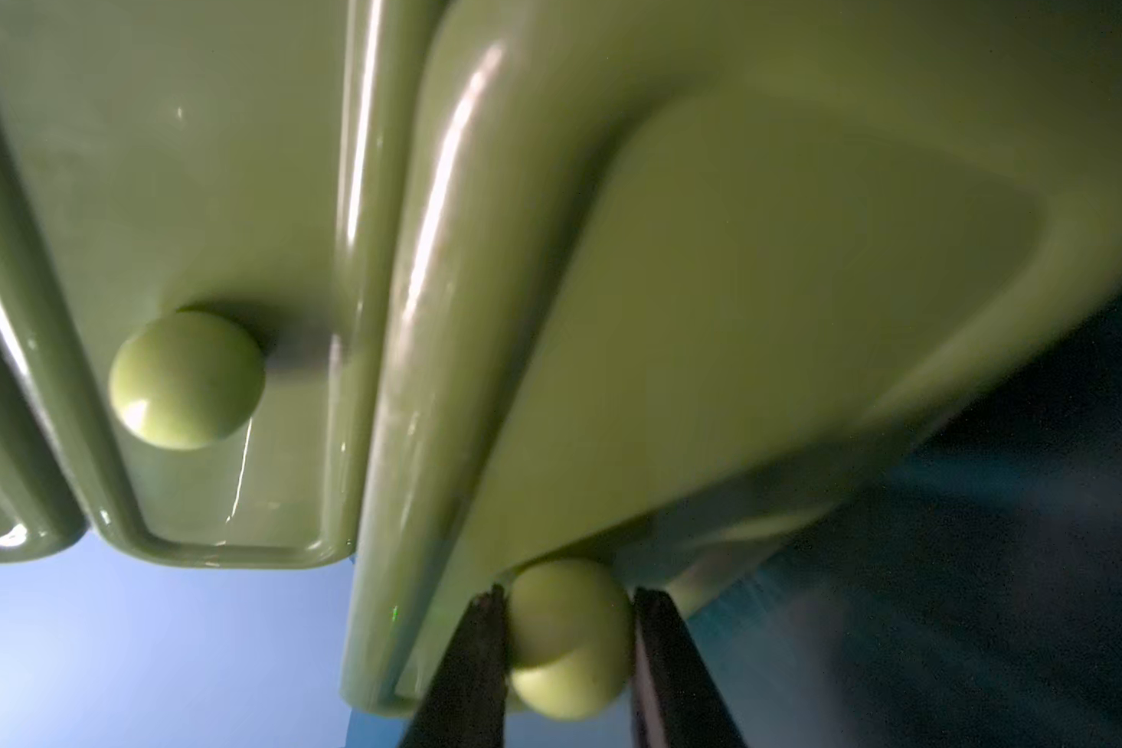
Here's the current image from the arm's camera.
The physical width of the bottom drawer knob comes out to 2.0 cm.
